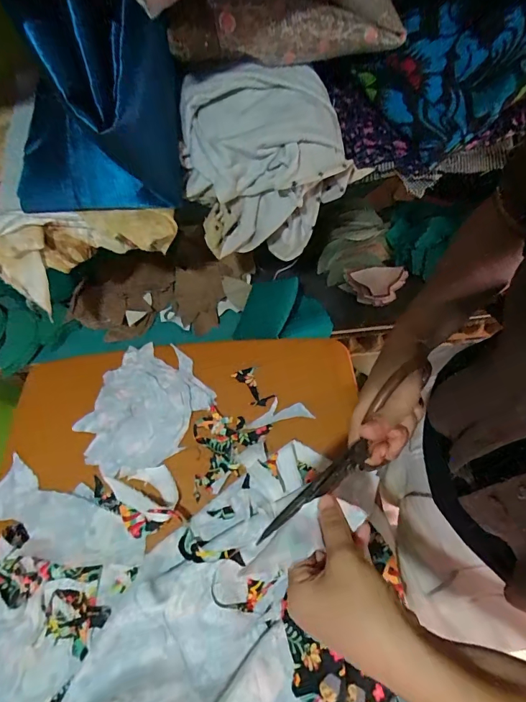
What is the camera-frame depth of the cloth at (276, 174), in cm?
48.8
